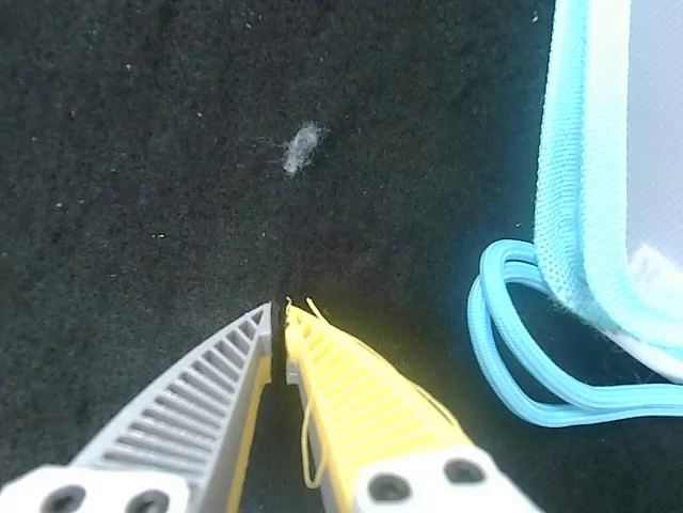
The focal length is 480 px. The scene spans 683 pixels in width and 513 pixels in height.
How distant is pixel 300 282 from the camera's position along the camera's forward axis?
147mm

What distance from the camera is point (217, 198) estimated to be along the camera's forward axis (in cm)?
14.8

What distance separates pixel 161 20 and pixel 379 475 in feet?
0.47

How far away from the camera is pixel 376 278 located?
0.15 metres

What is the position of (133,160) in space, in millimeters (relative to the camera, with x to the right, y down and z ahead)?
(-59, -27, 147)

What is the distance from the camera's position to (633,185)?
6.13 inches

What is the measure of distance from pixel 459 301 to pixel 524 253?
0.02 meters

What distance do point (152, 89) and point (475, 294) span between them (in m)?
0.12

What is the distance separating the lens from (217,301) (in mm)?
145

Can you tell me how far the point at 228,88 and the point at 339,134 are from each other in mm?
37

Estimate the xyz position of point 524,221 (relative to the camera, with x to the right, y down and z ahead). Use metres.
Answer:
(0.061, -0.009, 0.153)

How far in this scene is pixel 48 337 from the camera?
0.467 feet

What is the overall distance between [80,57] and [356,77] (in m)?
0.09

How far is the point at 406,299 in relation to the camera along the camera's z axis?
0.15 m

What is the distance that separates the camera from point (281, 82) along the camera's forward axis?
15.2 centimetres

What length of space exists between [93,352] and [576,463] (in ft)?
0.49

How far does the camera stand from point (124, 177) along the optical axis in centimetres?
14.7

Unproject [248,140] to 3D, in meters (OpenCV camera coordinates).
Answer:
(-0.025, -0.034, 0.150)
